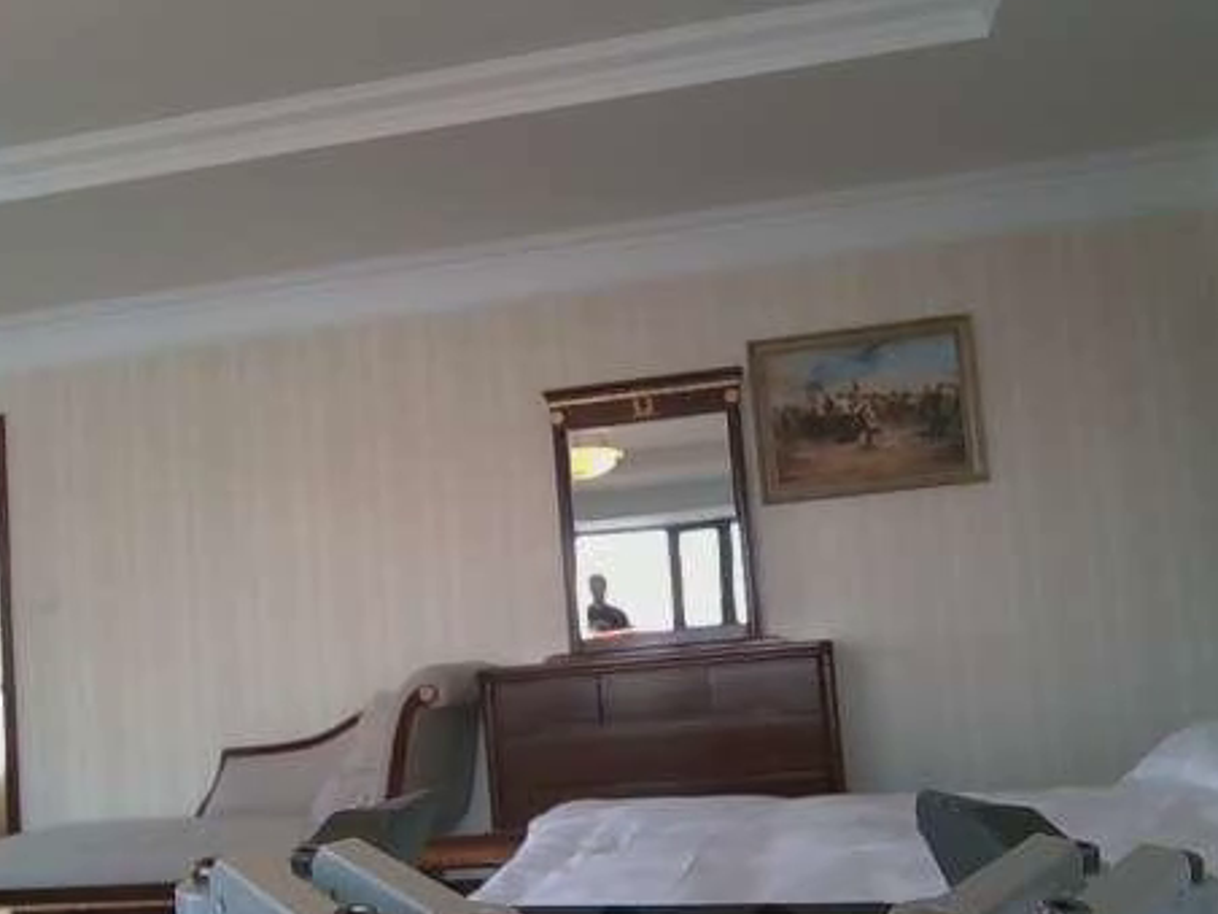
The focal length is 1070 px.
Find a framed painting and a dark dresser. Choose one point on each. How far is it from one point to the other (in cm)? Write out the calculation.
Framed painting: at (869, 408), depth ≈ 375.4 cm
Dark dresser: at (696, 718), depth ≈ 333.8 cm
Gap across the image ≈ 121.9 cm
Depth gap = 375.4 - 333.8 = 41.6 cm
Total distance = sqrt(gap across the image^2 + depth gap^2) = sqrt(121.9^2 + 41.6^2) = 128.8 cm
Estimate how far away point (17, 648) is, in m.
4.22
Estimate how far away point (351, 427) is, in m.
4.07
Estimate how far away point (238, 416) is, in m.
4.14
